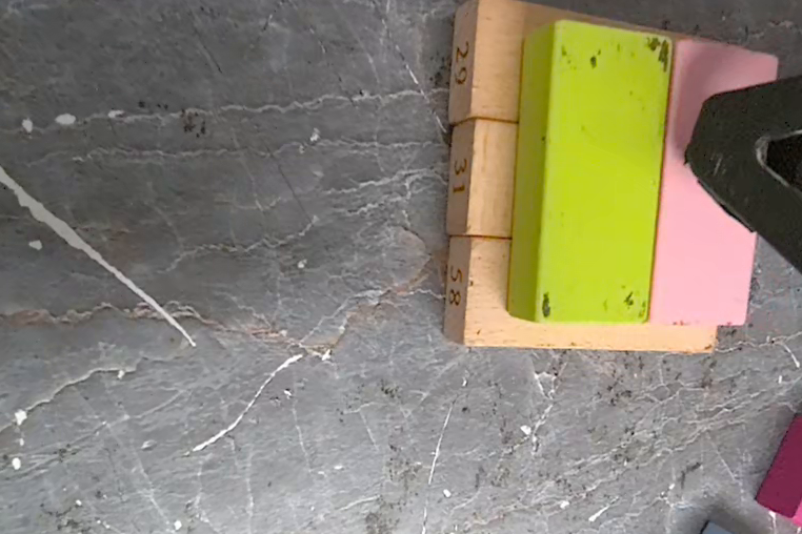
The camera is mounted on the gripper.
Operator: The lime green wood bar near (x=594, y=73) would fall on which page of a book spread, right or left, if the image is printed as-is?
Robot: Right
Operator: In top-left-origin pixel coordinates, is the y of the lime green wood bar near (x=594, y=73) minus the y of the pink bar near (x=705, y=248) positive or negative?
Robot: Negative
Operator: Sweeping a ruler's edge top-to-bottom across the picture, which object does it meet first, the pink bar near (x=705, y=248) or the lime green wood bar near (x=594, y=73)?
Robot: The lime green wood bar
